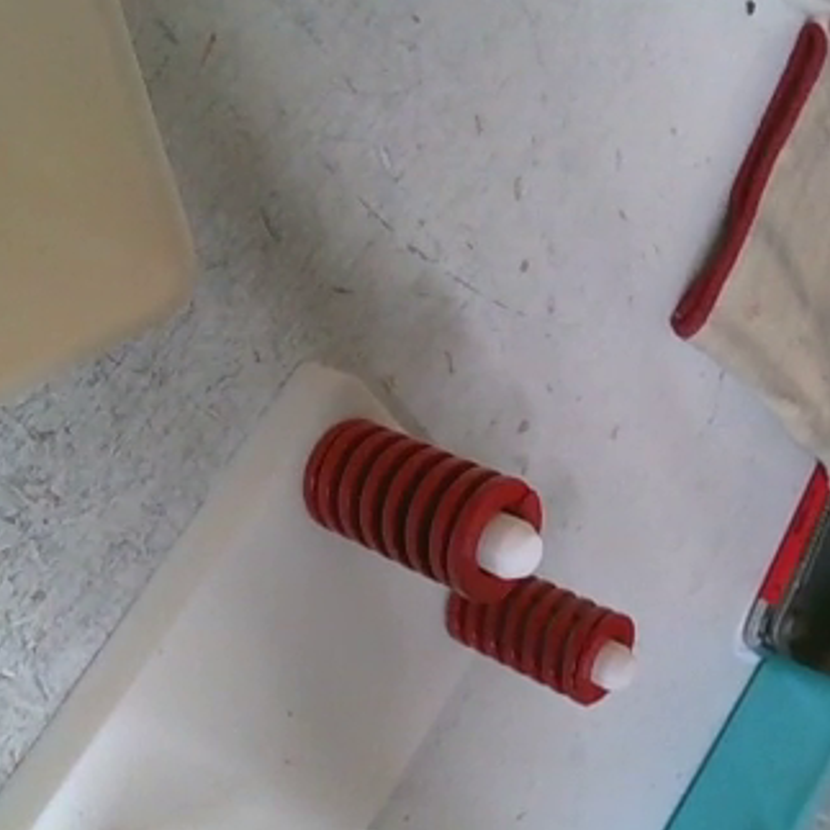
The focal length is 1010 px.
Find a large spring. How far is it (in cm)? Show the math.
Location: (432, 510)
Edges: (402, 563), (446, 453)
Span in pixels = sqrt((446 - 402)^2 + (563 - 453)^2) = 118 px
Real span: about 2.8 cm
Depth = focal length * real span / span in pixels = 1010 * 2.8 / 118 = 24.0 cm
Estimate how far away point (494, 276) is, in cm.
29.7
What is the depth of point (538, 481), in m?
0.358
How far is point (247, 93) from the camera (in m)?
0.214
